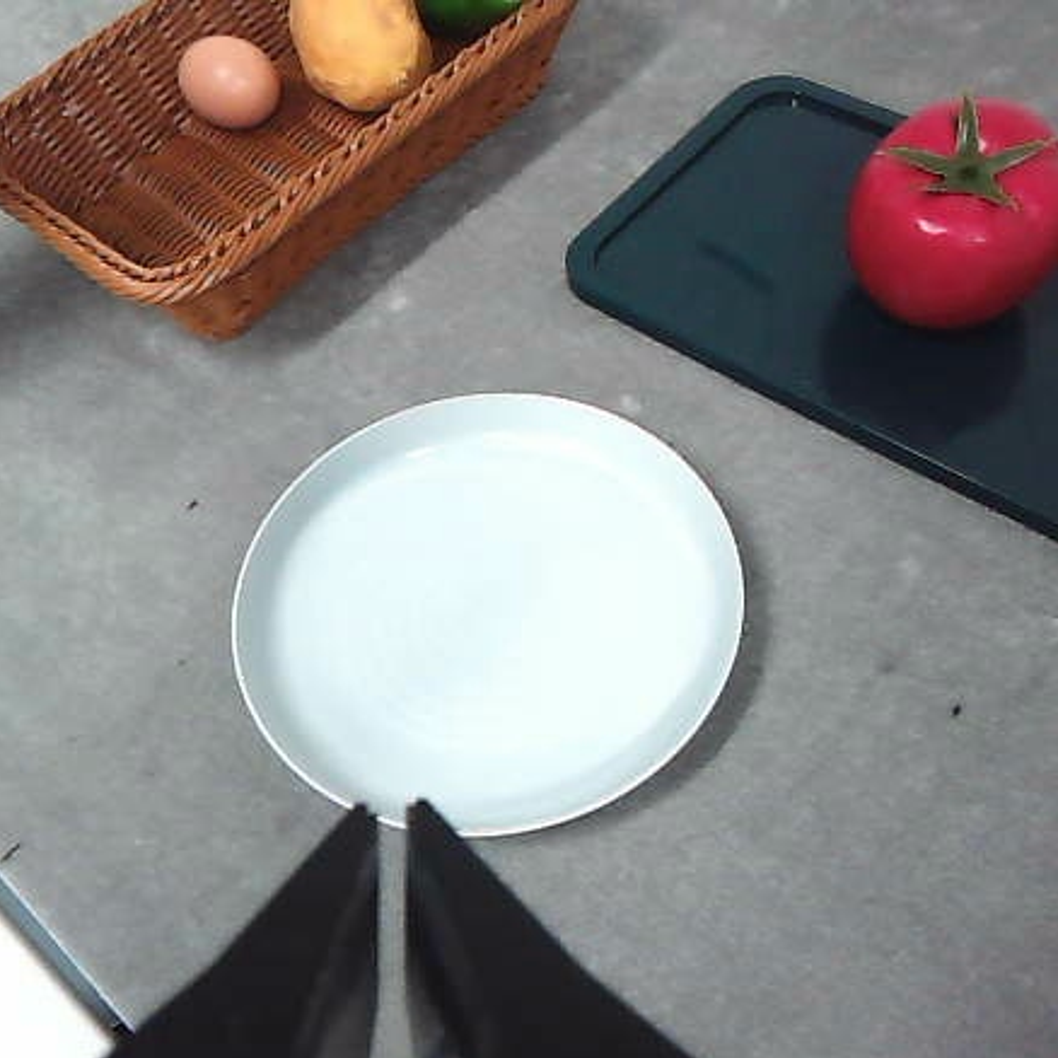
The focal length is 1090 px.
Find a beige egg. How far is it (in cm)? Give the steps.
Pixel: (230, 83)
Edge pixels: (179, 82), (278, 82)
Span in the image = 278 - 179 = 99 px
Actual span: about 5.0 cm
Distance from the camera = focal length * actual span / span in the image = 1090 * 5.0 / 99 = 55.1 cm
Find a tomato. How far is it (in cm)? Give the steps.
Pixel: (965, 192)
Edge pixels: (886, 137), (1035, 286)
Span in the image = sqrt((1035 - 886)^2 + (286 - 137)^2) = 211 px
Actual span: about 7.6 cm
Distance from the camera = focal length * actual span / span in the image = 1090 * 7.6 / 211 = 39.3 cm
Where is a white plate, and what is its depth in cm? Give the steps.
Pixel: (489, 602)
Edge pixels: (233, 614), (740, 614)
Span in the image = 740 - 233 = 507 px
Actual span: about 18.3 cm
Distance from the camera = focal length * actual span / span in the image = 1090 * 18.3 / 507 = 39.3 cm
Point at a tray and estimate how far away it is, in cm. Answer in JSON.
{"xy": [1013, 409], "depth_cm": 40.4}
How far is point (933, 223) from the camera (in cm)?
38.7
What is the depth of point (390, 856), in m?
0.361
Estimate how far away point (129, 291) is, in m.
0.456
